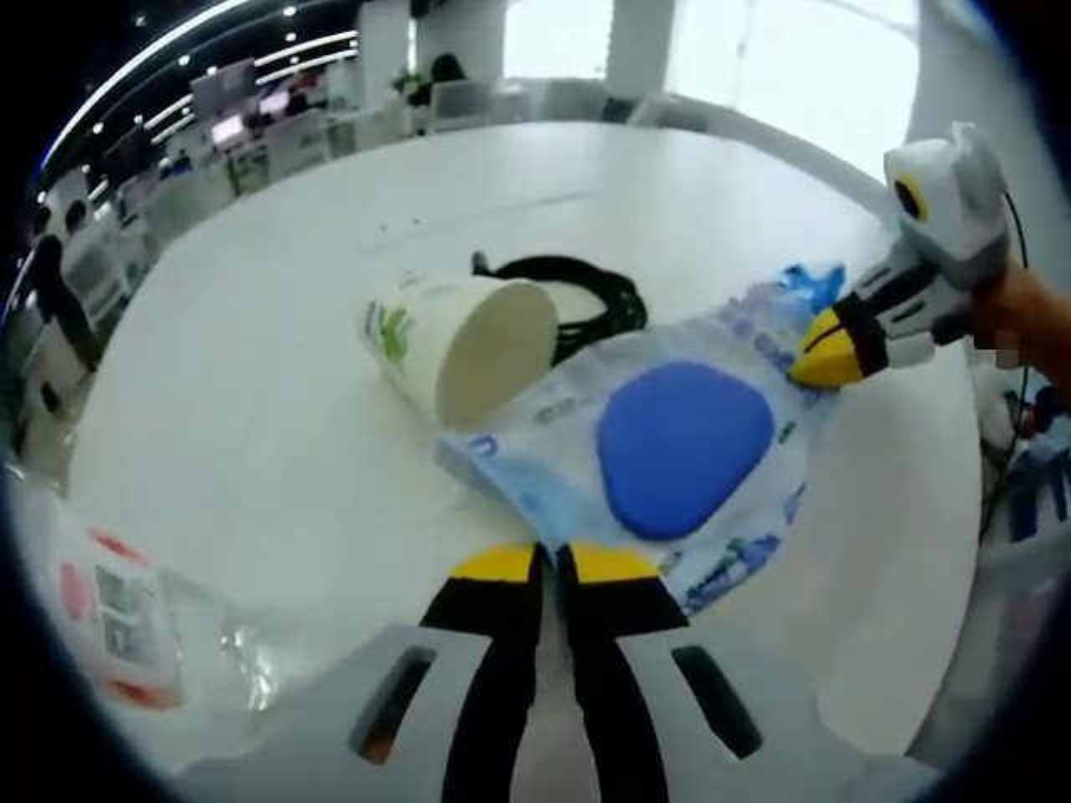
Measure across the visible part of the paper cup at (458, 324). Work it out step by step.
Actual size ≈ 6.3 cm
Edges: (421, 277), (515, 395)
Size in pixels = √((515 − 421)² + (395 − 277)²) = 151 px
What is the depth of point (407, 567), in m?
0.120
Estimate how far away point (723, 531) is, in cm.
13.1
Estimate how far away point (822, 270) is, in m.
0.334
